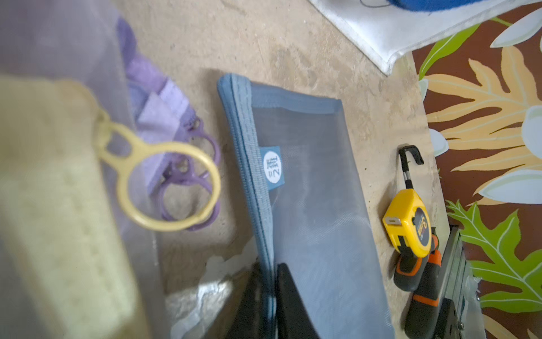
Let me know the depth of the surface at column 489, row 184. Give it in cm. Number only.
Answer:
37.3
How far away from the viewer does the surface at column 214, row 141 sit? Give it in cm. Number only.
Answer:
9.1
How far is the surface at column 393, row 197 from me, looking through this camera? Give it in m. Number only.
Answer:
0.219
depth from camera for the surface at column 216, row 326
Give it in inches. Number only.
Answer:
3.2
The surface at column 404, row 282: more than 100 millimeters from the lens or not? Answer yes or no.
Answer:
Yes.
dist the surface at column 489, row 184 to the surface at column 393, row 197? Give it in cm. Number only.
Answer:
32.9
